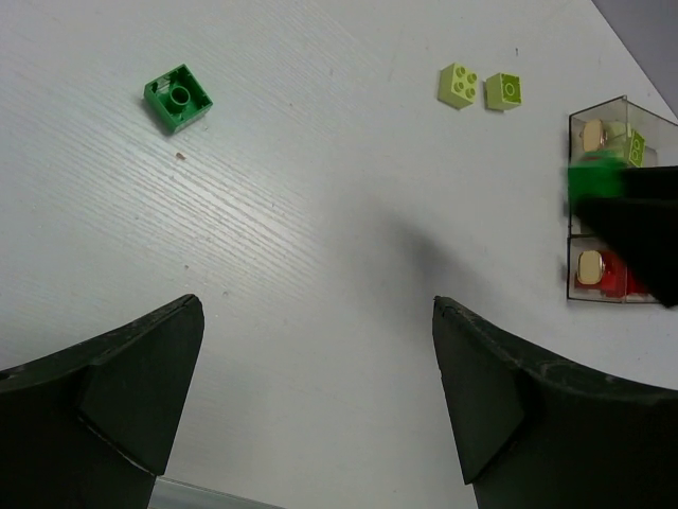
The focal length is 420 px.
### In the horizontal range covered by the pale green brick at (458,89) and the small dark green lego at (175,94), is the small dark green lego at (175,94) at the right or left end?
left

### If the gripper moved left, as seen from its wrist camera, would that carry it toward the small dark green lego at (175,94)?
yes

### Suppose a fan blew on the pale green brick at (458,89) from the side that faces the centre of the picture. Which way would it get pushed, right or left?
right

